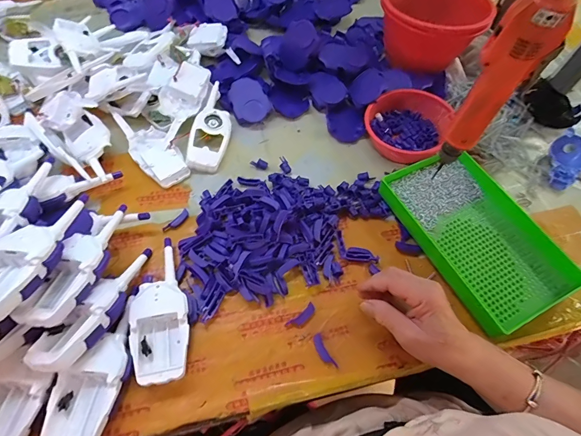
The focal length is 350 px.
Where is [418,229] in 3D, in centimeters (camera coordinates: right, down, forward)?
(16.9, 1.4, 47.1)

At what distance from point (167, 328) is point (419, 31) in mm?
582

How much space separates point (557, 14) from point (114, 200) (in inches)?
20.90

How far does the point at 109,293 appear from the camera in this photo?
0.396 metres

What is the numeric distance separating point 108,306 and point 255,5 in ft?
2.088

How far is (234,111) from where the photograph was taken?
0.589 m

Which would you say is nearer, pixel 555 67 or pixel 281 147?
pixel 281 147

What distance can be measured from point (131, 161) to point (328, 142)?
31.6 cm

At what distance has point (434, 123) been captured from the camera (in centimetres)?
59.8

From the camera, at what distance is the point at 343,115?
594 mm

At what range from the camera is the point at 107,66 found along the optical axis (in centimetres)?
54.3

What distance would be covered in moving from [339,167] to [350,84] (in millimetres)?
166

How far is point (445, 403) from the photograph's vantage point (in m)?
0.433

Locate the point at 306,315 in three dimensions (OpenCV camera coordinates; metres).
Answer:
(0.020, 0.120, 0.436)

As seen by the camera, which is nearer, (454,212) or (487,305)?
(487,305)

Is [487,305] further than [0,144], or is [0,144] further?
[0,144]

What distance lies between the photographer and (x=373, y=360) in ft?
1.365

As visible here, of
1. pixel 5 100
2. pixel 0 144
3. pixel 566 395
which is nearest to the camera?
pixel 566 395

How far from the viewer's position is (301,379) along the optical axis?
0.403 metres

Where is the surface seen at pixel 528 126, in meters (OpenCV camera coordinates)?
(0.410, -0.159, 0.617)

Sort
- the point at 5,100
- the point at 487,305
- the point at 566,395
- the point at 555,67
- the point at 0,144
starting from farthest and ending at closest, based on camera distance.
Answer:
the point at 555,67
the point at 5,100
the point at 0,144
the point at 487,305
the point at 566,395

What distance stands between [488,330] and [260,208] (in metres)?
0.316

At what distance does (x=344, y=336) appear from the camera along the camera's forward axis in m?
0.429
